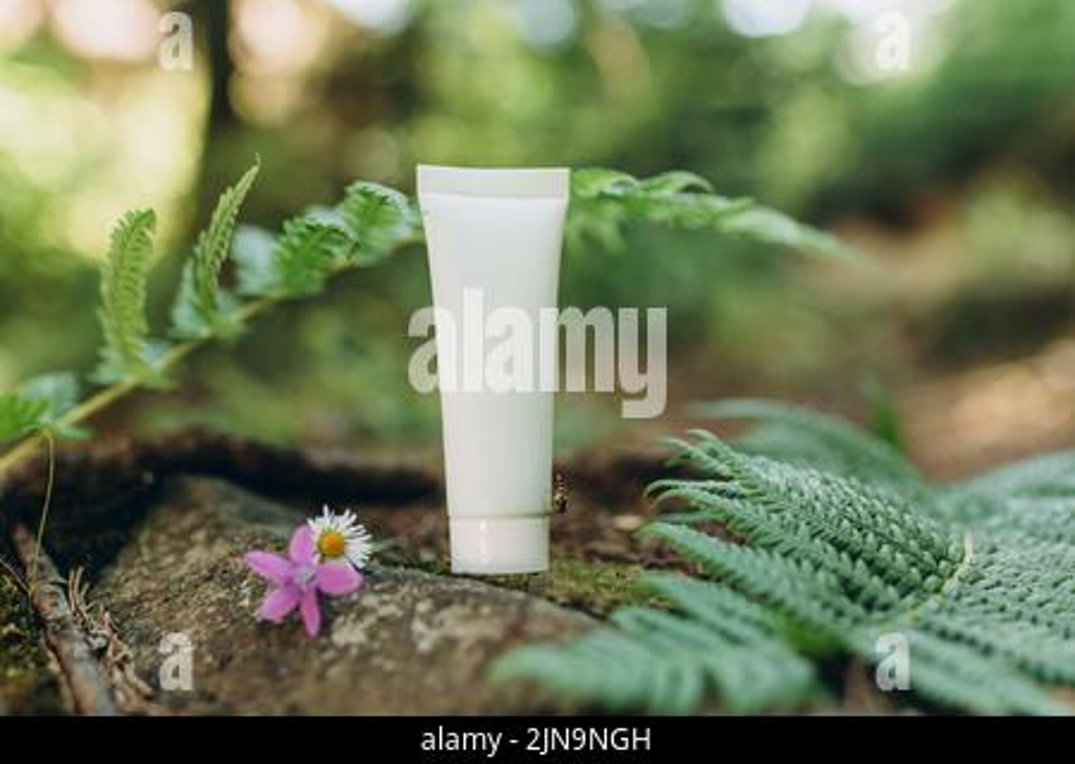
The distance from the camera to the white cosmetic tube at (481,414) is 47.4 cm.
The tube cap appears at a camera distance of 47.3 cm.
The estimated distance from the dry stick at (65,633) to the spot at pixel (455,383) is 13.5 cm.
Along the camera's viewing axis, the mossy rock is 43.0 cm out.
Of the spot at pixel (194,471) and the spot at pixel (455,383), the one in front from the camera's view is the spot at pixel (455,383).
Relative to the camera, the dry stick at (65,633) sits at a depth of 45.8 cm.
Checking the spot at pixel (521,223) against the spot at pixel (435,655), the one with less depth is the spot at pixel (435,655).
